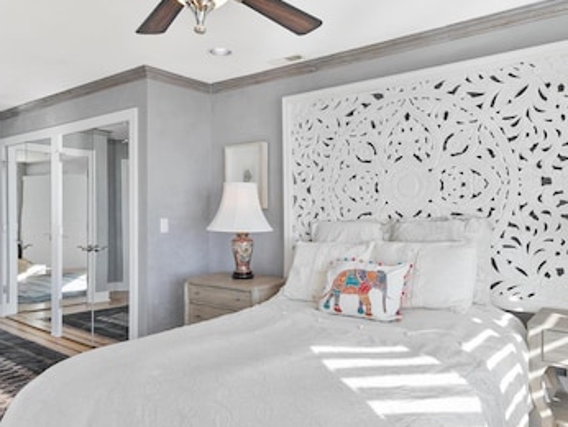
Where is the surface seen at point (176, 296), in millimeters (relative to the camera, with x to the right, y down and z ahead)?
(-947, 740, 4096)

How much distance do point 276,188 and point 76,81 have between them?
84.8 inches

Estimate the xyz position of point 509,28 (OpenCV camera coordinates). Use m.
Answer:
(1.38, -1.12, 2.87)

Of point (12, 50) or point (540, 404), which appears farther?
point (12, 50)

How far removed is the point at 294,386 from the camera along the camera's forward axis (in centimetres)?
148

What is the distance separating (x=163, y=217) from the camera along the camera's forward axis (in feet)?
13.2

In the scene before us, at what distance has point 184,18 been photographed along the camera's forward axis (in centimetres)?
298

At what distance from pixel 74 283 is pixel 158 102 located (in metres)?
2.09

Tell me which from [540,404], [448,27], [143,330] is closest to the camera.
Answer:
[540,404]

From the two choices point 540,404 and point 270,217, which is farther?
point 270,217

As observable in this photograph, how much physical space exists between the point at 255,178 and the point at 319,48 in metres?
1.21

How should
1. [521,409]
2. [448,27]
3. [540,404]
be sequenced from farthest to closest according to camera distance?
[448,27] → [540,404] → [521,409]

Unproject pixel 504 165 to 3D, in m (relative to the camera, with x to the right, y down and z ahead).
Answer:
(1.34, -0.29, 2.82)

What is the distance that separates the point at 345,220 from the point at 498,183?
41.3 inches

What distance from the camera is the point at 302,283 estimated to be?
2.93 metres

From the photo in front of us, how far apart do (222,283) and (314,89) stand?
5.58ft

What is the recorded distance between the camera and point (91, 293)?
183 inches

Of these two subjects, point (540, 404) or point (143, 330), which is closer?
point (540, 404)

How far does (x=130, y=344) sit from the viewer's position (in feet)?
6.44

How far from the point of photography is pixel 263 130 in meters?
4.09

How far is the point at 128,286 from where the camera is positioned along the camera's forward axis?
13.6 ft

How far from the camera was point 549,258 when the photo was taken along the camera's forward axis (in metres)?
2.66

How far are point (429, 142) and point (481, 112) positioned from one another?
0.37m
